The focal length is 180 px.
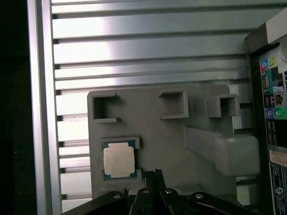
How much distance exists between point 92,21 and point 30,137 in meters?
1.051

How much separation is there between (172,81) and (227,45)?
10.6 cm

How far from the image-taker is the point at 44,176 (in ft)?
0.876

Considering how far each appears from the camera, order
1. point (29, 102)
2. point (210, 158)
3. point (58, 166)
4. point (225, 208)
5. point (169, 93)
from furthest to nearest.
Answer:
point (29, 102)
point (58, 166)
point (169, 93)
point (210, 158)
point (225, 208)

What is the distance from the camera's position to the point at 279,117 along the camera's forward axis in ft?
0.771

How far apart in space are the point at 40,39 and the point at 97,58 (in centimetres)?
9.4

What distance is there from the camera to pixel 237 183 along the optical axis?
275 millimetres

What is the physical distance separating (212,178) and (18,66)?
125.7 centimetres

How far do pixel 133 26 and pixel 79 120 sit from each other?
0.555 feet

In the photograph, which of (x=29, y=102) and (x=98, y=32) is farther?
(x=29, y=102)

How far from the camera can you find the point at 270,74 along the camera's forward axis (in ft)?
0.801

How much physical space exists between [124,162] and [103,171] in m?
0.035

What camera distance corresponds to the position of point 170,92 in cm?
23.2

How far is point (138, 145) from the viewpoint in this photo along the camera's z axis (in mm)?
253

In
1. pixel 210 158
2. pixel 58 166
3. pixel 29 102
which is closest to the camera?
pixel 210 158

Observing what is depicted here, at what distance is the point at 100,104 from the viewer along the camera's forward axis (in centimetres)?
25.8

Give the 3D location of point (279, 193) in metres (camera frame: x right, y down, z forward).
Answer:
(0.200, 0.124, 0.258)

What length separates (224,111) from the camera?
25.9 centimetres

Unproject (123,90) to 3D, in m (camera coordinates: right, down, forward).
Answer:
(-0.029, -0.028, 0.270)

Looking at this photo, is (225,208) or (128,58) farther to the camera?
(128,58)

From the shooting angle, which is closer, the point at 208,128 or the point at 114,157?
the point at 114,157

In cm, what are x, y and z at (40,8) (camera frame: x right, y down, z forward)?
(-16.0, -15.7, 27.6)

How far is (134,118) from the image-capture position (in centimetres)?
26.8
